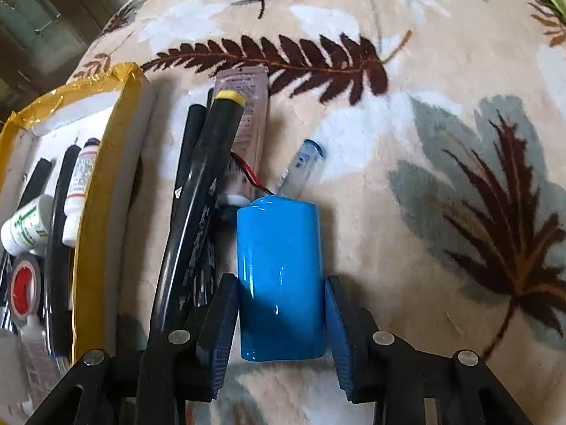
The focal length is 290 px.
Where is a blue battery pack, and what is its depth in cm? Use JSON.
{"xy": [280, 275], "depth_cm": 11.1}
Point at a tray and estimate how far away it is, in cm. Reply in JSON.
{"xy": [95, 209], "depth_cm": 13.4}
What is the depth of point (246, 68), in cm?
17.8
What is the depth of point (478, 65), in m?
0.139
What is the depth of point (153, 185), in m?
0.171
